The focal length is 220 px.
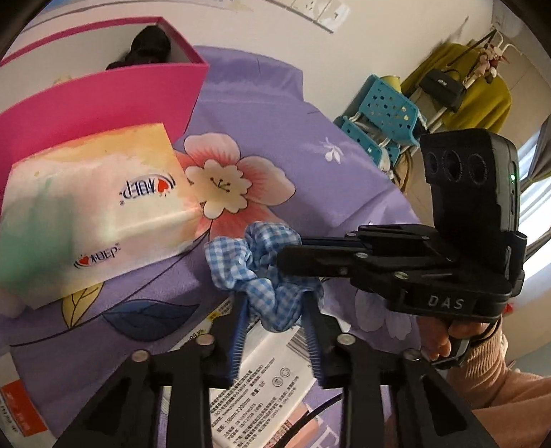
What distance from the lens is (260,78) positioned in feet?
1.220

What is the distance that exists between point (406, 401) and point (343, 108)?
0.876 metres

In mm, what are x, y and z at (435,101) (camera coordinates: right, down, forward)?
(754, -603, 716)

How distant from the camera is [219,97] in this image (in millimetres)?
285

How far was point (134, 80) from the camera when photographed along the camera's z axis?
98 mm

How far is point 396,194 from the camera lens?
36.5 centimetres

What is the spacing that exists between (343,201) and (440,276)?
0.187 m

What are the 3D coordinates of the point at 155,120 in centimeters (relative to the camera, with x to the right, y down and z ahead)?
(-9.5, -8.4, 14.2)

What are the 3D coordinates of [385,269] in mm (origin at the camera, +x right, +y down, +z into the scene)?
(57, 23, 102)

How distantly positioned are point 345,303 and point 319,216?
3.62 inches

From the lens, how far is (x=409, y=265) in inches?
3.93

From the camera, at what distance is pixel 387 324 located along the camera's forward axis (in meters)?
0.193

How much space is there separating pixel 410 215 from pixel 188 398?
41.9 centimetres

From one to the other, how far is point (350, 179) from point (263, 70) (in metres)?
0.285

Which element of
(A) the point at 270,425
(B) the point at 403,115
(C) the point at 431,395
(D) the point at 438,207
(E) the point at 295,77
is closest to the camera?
(C) the point at 431,395

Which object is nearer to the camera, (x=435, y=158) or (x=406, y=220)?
(x=435, y=158)

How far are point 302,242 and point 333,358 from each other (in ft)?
0.272

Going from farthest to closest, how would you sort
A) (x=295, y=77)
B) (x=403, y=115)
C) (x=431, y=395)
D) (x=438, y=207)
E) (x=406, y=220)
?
(x=403, y=115)
(x=295, y=77)
(x=406, y=220)
(x=438, y=207)
(x=431, y=395)

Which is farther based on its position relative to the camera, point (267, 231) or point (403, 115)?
point (403, 115)

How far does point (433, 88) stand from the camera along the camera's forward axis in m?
0.678

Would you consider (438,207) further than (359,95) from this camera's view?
No

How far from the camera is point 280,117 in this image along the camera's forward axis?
0.324 metres

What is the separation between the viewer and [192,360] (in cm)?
6.2
